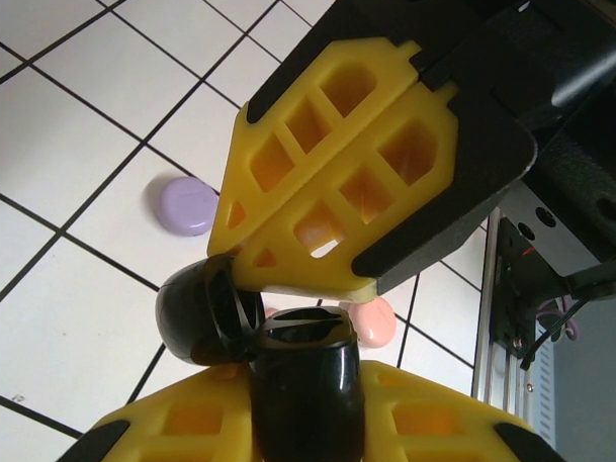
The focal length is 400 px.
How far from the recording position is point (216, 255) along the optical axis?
0.086 m

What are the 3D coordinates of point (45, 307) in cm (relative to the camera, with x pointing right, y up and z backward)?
(-16.6, -4.9, -24.9)

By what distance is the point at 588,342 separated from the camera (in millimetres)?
579

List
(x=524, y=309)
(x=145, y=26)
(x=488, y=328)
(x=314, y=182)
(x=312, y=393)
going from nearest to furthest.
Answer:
1. (x=312, y=393)
2. (x=314, y=182)
3. (x=145, y=26)
4. (x=488, y=328)
5. (x=524, y=309)

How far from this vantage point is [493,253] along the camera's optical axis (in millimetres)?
528

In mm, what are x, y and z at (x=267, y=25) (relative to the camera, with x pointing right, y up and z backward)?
(-48, 242, -471)

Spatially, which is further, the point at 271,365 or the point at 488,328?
the point at 488,328

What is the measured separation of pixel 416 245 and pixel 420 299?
1.229ft

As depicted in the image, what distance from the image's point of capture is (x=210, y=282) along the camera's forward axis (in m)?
0.075

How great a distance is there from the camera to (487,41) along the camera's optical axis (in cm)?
7.1

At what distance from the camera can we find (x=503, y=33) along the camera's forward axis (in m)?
0.070

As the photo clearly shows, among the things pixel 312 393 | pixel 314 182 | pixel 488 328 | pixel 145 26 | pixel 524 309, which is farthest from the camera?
pixel 524 309

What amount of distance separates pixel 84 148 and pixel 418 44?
0.971 feet

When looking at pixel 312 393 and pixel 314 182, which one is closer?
pixel 312 393

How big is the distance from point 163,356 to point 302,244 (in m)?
0.227

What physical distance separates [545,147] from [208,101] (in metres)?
0.339

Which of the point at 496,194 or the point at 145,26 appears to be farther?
the point at 145,26

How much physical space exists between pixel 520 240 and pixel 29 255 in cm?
56.2

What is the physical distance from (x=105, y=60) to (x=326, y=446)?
1.226 feet

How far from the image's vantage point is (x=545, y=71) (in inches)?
2.63

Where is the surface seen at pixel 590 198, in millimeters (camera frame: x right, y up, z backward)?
(66, 8, -93)

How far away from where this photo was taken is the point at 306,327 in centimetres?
7.9

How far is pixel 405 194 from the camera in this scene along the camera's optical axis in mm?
76
